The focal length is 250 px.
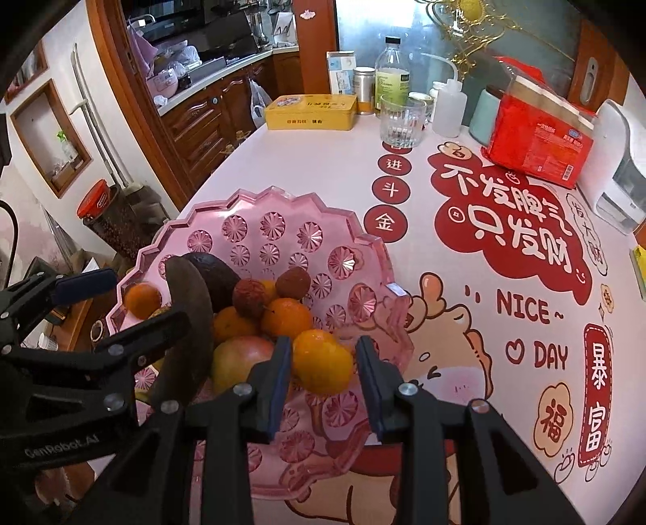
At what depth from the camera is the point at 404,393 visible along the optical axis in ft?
0.232

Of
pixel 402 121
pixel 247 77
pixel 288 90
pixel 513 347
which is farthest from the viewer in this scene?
pixel 288 90

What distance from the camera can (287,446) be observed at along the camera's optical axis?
5.78 inches

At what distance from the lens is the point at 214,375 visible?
0.150 meters

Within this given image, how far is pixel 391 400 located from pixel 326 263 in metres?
0.165

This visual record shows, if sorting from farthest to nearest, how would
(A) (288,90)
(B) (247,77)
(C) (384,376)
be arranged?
(A) (288,90)
(B) (247,77)
(C) (384,376)

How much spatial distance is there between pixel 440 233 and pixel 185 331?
0.941ft

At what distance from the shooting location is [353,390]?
0.531 ft

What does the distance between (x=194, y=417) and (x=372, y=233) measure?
0.263 m

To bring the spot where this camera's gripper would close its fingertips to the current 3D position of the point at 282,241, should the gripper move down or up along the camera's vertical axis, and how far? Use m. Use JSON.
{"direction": "up", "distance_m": 0.073}

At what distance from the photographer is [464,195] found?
315 millimetres

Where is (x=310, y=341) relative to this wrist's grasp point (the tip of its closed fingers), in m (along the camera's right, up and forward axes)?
(-0.010, -0.005, 0.032)

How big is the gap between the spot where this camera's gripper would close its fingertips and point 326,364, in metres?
0.023

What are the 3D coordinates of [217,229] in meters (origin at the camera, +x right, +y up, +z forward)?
(-0.115, 0.053, 0.246)

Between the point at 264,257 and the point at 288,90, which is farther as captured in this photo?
the point at 288,90

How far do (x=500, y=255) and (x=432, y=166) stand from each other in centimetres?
18.6

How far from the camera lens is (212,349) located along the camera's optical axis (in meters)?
0.159

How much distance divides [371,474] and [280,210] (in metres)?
0.264

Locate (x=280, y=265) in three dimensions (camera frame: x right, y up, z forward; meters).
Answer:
(-0.044, 0.013, 0.249)

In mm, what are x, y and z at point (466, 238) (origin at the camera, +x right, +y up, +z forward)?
(182, 51, 274)

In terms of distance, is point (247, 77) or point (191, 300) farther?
point (247, 77)

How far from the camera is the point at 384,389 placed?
0.249 ft

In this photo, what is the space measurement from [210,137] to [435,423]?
60.28 inches

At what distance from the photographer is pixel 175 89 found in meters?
0.788

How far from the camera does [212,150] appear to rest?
3.911 feet

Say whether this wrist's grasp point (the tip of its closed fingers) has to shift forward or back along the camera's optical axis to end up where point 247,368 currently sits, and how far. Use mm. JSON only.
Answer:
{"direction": "forward", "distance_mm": 22}

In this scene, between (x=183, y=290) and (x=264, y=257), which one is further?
(x=264, y=257)
